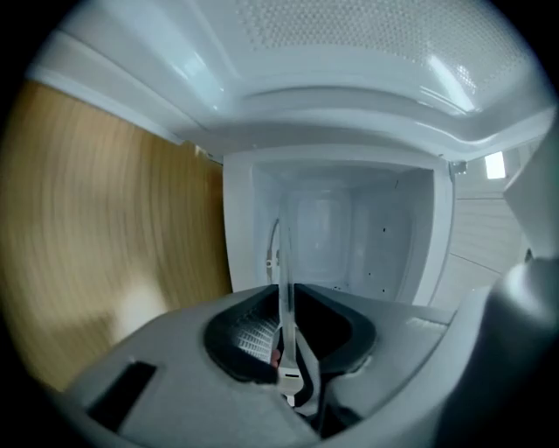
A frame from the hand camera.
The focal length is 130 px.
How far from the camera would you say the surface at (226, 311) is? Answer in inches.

2.5

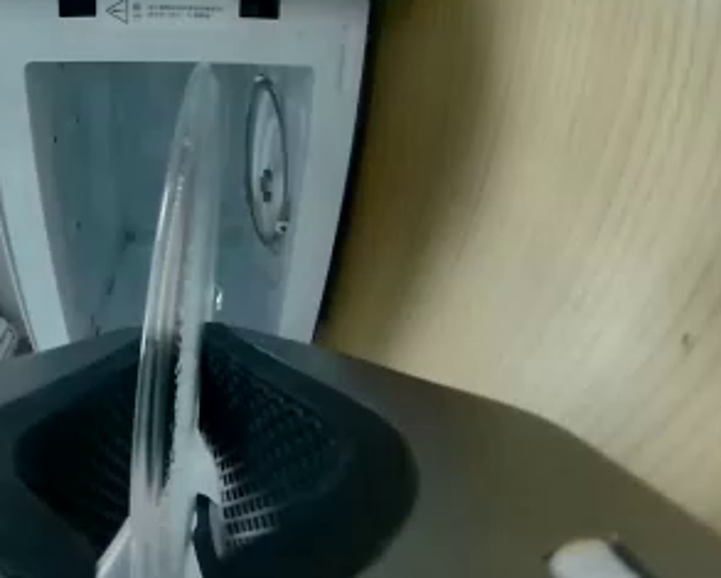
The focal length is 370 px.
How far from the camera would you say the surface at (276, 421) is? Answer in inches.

3.5

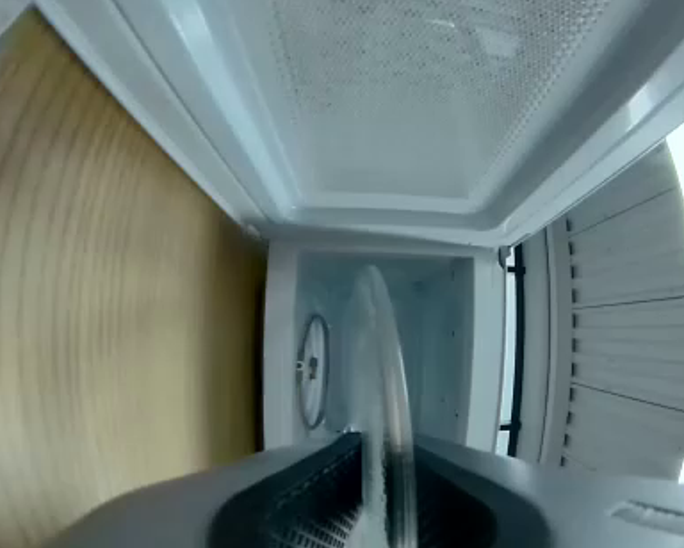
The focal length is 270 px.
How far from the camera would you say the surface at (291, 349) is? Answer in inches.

9.3

